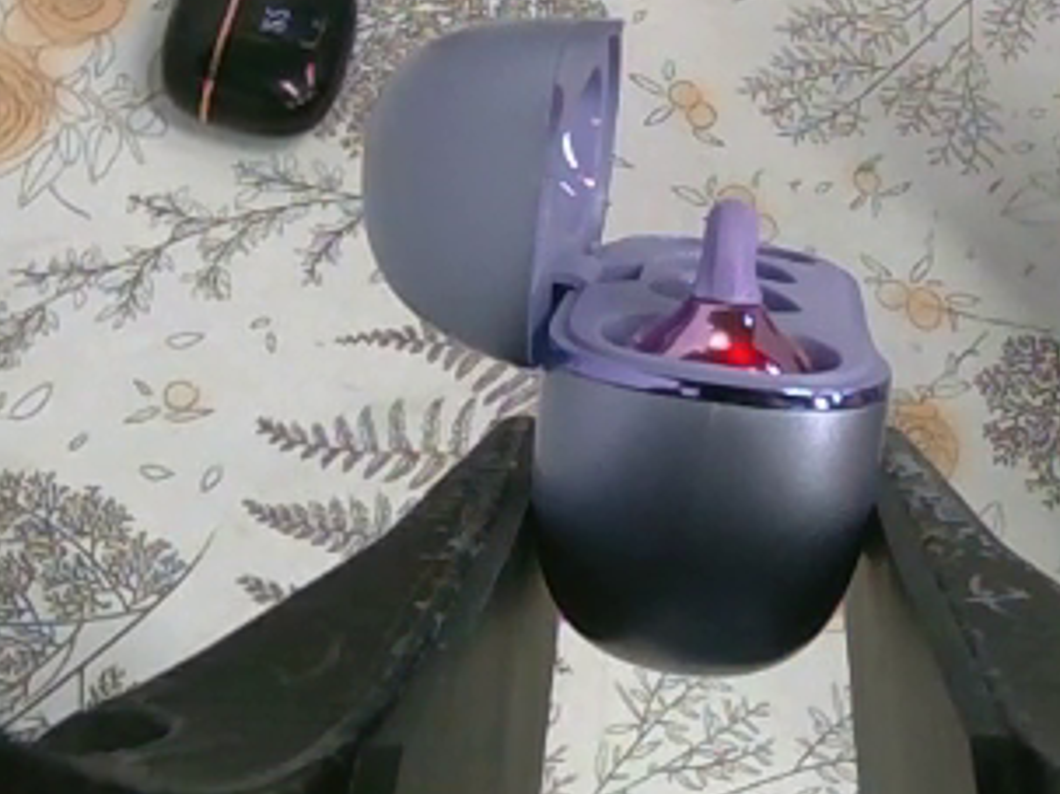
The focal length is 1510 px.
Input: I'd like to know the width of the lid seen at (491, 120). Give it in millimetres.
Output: Looks like 18 mm.
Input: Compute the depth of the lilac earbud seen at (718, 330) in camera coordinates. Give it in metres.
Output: Its depth is about 0.111 m.
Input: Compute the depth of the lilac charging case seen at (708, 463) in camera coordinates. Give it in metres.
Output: Roughly 0.108 m from the viewpoint.
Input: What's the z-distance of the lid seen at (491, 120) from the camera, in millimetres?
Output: It's roughly 108 mm from the lens.
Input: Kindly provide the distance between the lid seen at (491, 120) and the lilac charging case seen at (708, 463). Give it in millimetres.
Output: That's roughly 29 mm.
